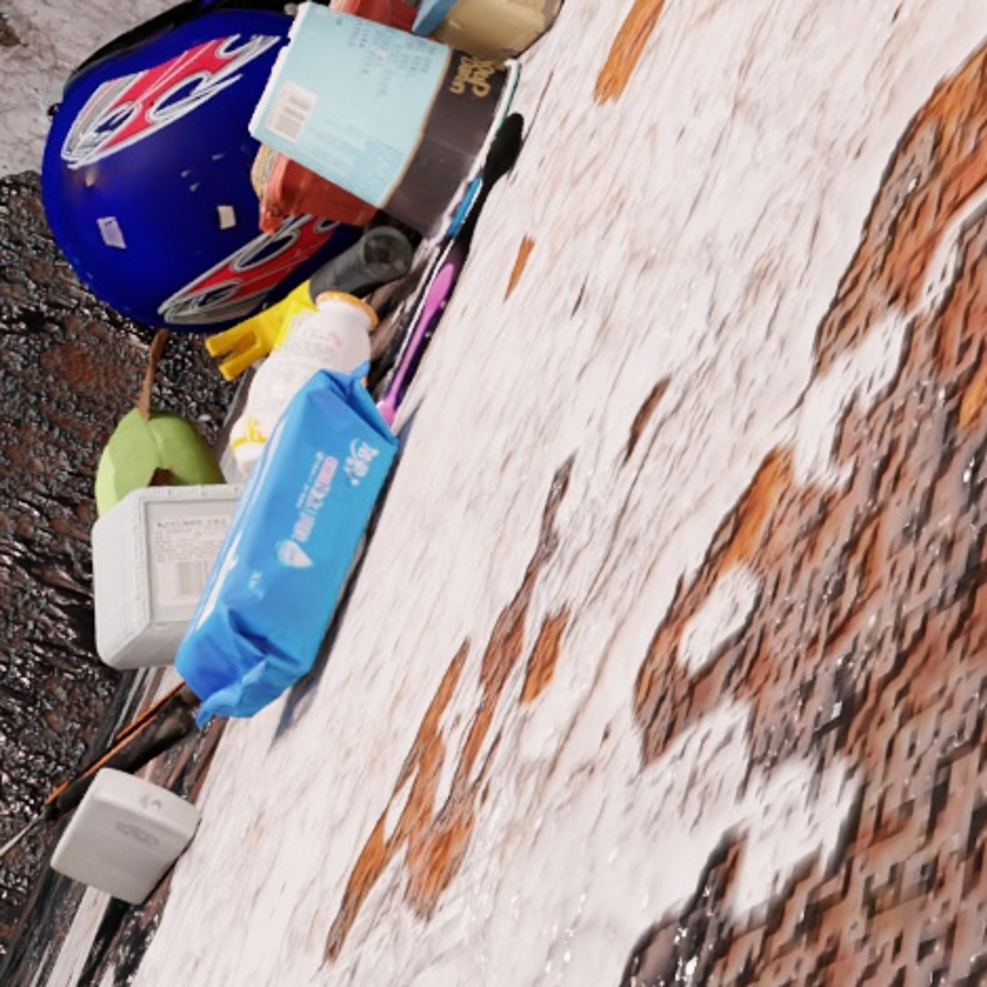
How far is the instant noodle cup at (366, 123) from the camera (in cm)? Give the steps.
Opposite edges: (270, 69), (486, 159)
True size ≈ 12.6 cm
Size in the image = √((486 - 270)² + (159 - 69)²) = 234 px
Focal length ≈ 1930 px
Distance from the camera = focal length · true size / size in the image = 1930 · 12.6 / 234 = 103.9 cm
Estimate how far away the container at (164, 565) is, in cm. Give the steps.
Opposite edges: (197, 485), (121, 670)
True size ≈ 10.9 cm
Size in the image = √((197 - 121)² + (670 - 485)²) = 200 px
Distance from the camera = focal length · true size / size in the image = 1930 · 10.9 / 200 = 105.2 cm
